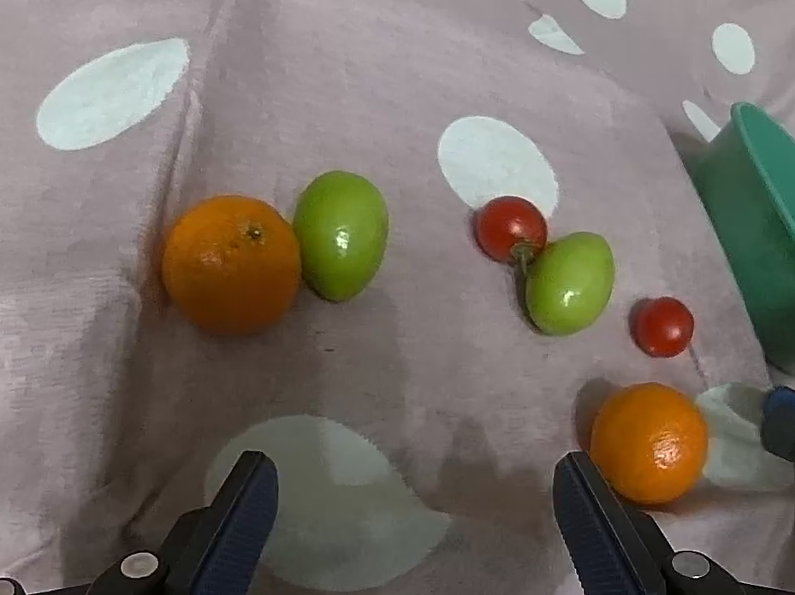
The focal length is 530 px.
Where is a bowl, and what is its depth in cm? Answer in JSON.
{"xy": [768, 226], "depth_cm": 24.2}
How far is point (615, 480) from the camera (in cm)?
17.4
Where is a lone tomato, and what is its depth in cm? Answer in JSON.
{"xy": [661, 326], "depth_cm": 23.2}
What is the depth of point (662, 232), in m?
0.27
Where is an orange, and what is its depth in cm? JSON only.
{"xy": [229, 266], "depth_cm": 14.0}
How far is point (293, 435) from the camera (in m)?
0.16
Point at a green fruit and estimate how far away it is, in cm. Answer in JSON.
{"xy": [341, 232], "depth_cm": 17.0}
